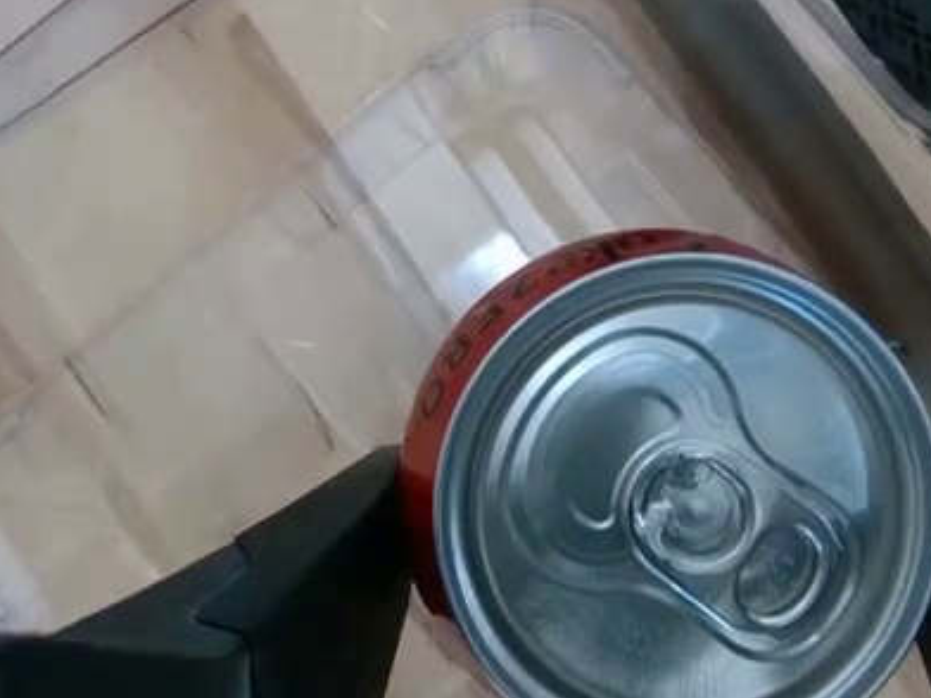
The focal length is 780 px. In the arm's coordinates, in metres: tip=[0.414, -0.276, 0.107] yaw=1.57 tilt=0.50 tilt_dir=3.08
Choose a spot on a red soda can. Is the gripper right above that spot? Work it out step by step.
Red soda can: pixel (678, 523)
Going straight down, the gripper lands at: (636, 482)
Offset right in the picture ~ 0.001 m
Offset up in the picture ~ -0.004 m
Picture right, in the arm's axes = (cos(yaw), sin(yaw)) = (cos(1.57), sin(1.57)) = (0.001, 1.000)
Picture up, in the arm's axes = (-sin(yaw), cos(yaw)) = (-1.000, 0.001)
Move = offset right * picture right + offset up * picture up = 0.001 * (0.001, 1.000) + (-0.004) * (-1.000, 0.001) = (0.004, 0.001) m
Goal = tip + move = (0.414, -0.276) + (0.004, 0.001) = (0.418, -0.275) m
Length of the move = sqrt(0.004**2 + 0.001**2) = 0.004 m
Lined up (within 0.02 m)? 0.004 < 0.02, so yes
